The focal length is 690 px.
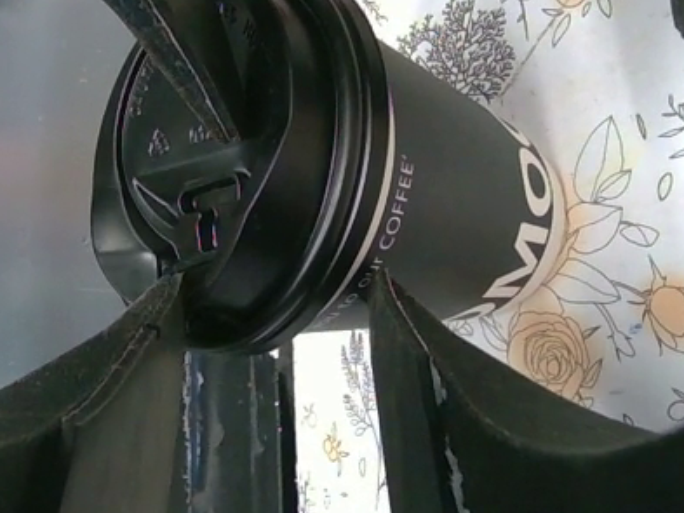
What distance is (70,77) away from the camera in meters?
0.506

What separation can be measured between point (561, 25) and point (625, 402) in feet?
0.378

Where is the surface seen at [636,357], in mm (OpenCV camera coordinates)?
(79, 27, 193)

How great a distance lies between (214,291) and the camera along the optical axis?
5.24 inches

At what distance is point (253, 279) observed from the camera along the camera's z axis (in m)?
0.132

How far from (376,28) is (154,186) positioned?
15.3 centimetres

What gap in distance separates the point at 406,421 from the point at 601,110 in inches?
5.46

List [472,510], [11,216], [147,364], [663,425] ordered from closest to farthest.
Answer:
1. [472,510]
2. [147,364]
3. [663,425]
4. [11,216]

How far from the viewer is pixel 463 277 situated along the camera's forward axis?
174mm

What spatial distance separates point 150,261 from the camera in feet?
0.499

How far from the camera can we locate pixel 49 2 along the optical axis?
1.830ft

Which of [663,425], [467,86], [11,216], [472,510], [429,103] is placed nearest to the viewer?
[472,510]

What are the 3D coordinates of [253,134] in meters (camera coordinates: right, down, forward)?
(-0.018, -0.024, 0.133)

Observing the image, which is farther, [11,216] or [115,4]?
[11,216]

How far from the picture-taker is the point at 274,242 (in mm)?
129

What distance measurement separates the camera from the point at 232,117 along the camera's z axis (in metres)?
0.129

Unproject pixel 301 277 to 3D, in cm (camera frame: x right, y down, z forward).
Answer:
(-0.8, 0.4, 13.1)

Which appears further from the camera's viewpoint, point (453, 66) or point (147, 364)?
point (453, 66)

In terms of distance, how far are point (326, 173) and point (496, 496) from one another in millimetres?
78

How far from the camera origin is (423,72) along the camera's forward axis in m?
0.166

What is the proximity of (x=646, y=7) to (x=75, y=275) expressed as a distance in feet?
1.255

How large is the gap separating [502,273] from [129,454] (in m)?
0.123

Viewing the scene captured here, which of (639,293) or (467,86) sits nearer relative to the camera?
(639,293)
